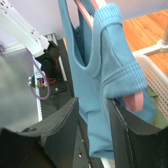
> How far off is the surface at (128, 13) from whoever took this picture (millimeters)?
860 mm
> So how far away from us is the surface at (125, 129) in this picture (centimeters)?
7.2 cm
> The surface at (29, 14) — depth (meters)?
0.751 m
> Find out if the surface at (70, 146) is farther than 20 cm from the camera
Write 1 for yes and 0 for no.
0
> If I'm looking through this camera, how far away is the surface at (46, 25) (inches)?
31.8 in
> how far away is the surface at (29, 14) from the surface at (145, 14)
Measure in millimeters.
670 mm
